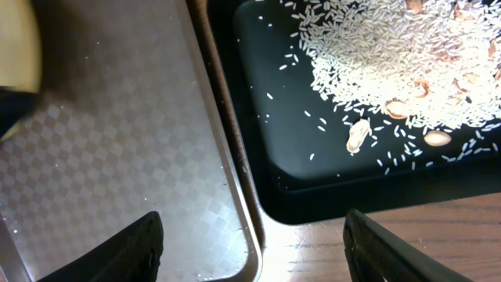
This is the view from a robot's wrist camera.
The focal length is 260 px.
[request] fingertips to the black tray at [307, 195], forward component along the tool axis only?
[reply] I'd say 0.109 m.
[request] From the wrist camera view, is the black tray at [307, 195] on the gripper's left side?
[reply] No
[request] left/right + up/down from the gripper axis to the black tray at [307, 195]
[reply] It's 0.051 m to the right and 0.064 m down in the gripper's frame.
